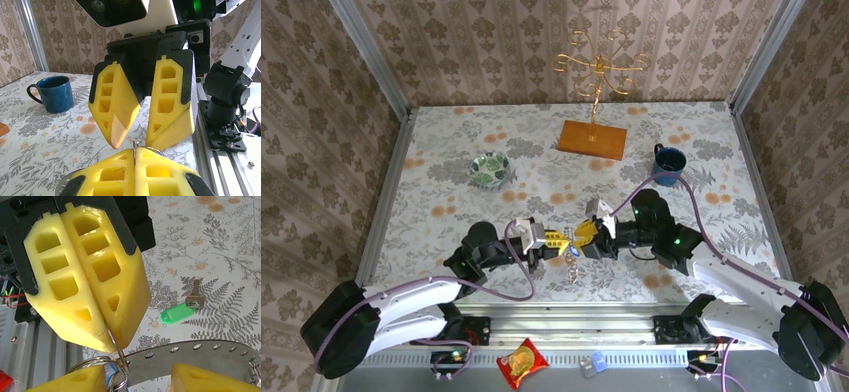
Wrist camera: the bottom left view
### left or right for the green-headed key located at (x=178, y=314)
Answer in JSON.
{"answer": "right"}

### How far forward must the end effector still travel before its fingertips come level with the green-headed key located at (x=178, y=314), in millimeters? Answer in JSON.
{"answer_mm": 208}

